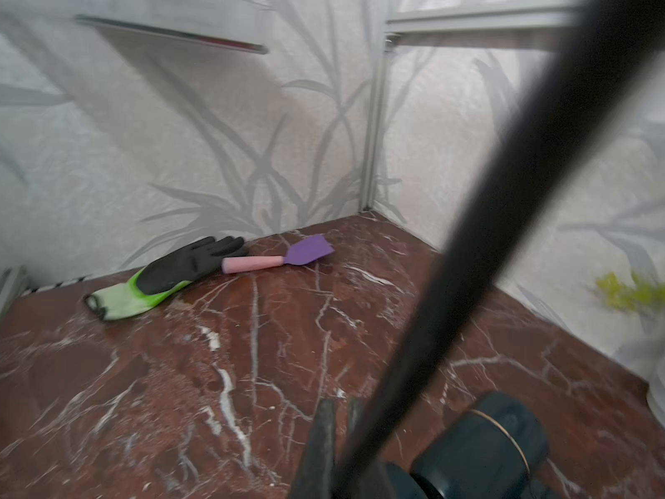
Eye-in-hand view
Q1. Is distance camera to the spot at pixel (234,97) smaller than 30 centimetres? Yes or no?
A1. no

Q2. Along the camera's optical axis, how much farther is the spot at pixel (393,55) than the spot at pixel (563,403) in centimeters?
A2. 30.5 centimetres

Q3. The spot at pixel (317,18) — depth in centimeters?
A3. 55.4 centimetres

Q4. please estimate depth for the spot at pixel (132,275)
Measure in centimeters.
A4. 47.7 centimetres

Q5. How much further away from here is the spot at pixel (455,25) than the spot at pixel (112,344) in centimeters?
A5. 11.7 centimetres

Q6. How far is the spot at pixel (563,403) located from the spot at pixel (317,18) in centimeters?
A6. 71.0 centimetres

